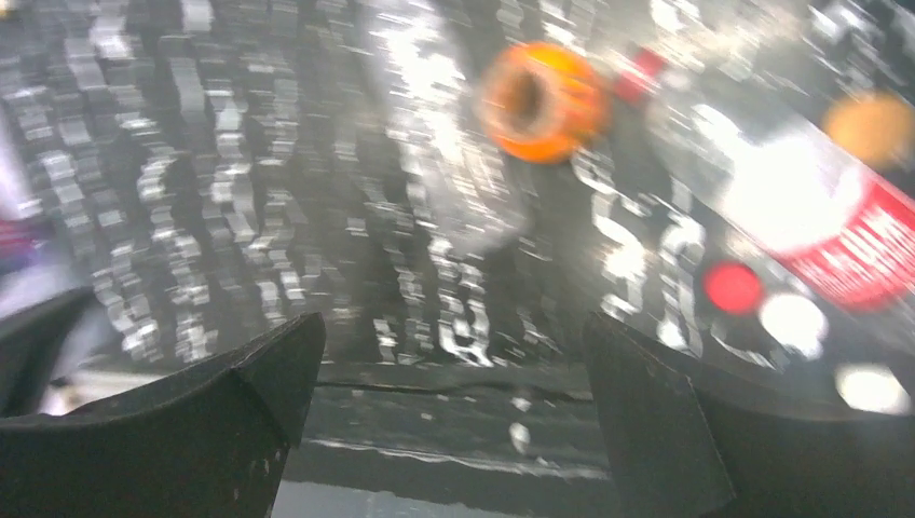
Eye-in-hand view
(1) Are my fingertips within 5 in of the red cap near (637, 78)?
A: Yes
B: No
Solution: B
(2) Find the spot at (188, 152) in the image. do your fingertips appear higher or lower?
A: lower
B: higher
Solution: A
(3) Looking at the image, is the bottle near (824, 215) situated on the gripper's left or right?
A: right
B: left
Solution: A
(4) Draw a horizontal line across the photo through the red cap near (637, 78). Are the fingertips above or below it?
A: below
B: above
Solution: A
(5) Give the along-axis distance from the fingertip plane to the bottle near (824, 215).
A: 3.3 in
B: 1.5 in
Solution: A
